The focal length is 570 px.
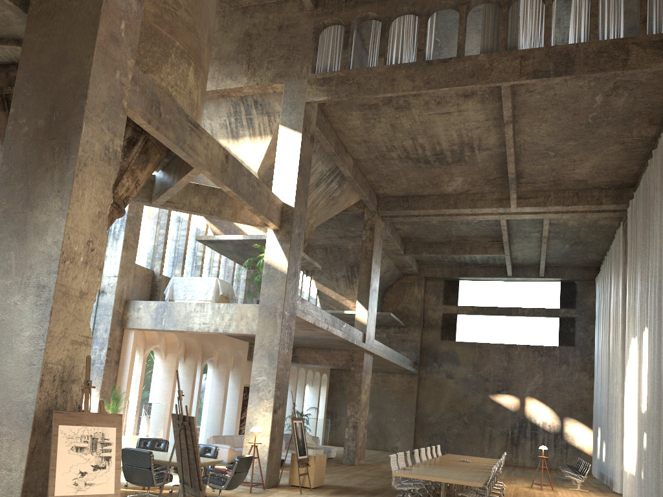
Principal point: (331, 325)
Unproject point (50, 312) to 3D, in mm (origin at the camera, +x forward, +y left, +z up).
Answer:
(5763, 2849, 133)

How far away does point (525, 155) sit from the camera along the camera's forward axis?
1608cm

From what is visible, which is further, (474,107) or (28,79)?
(474,107)

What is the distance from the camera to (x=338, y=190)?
1864 cm

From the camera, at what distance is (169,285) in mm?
14895

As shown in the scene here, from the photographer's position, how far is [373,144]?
16.3 metres

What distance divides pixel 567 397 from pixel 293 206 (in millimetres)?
18360

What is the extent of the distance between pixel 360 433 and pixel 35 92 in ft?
49.4

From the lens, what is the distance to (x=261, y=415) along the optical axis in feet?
40.3

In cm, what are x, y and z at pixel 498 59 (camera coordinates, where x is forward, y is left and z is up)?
(1189, -350, 555)

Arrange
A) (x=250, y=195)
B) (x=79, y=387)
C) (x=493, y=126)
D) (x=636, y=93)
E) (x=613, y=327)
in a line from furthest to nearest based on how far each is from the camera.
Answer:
(x=613, y=327)
(x=493, y=126)
(x=636, y=93)
(x=250, y=195)
(x=79, y=387)

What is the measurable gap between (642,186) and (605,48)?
523cm

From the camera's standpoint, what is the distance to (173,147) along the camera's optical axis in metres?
9.11

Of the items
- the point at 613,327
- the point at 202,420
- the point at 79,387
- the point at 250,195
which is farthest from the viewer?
the point at 202,420

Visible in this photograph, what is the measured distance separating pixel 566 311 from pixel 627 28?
12852 mm

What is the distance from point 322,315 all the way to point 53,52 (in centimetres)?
1002

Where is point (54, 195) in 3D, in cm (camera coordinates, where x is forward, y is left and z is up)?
(601, 292, 138)

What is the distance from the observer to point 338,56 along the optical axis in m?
13.5

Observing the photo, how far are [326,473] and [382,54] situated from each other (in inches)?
425

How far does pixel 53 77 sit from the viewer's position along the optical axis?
20.7 ft

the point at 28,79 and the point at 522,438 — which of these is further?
the point at 522,438

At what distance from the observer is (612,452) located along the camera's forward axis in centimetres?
1832
